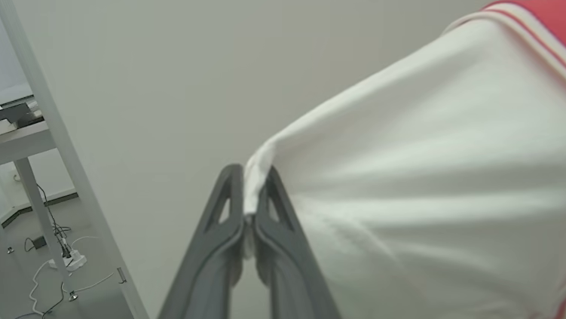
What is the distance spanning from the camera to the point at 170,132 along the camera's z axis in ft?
1.96

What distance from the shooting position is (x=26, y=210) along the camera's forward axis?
2865 mm

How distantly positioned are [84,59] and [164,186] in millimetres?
246

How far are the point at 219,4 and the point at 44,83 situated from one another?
304mm

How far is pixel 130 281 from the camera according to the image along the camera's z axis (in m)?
0.68

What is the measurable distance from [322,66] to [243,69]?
12.8cm

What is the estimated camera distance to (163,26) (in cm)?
54.1

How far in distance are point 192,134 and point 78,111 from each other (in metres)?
0.19

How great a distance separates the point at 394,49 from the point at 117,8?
43.9 centimetres

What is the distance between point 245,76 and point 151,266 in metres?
0.40

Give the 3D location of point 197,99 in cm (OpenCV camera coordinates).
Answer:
(-14.0, -9.9, 58.6)

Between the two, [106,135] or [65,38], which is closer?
[65,38]

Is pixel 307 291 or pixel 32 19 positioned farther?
pixel 32 19

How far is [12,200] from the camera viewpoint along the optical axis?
2812 mm

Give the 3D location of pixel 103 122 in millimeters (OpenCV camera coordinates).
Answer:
(-296, -61, 574)

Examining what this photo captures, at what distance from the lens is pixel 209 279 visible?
7.0 cm

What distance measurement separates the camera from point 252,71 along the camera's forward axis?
0.59 meters

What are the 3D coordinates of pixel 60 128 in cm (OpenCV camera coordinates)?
(-36.4, -5.1, 56.0)

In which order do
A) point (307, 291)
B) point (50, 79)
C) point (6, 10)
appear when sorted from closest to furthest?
point (307, 291), point (6, 10), point (50, 79)

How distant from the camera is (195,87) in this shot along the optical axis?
1.901ft

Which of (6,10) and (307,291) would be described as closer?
(307,291)

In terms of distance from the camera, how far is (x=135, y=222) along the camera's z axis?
0.64 m

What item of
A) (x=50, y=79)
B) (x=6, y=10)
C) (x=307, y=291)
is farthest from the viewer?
(x=50, y=79)
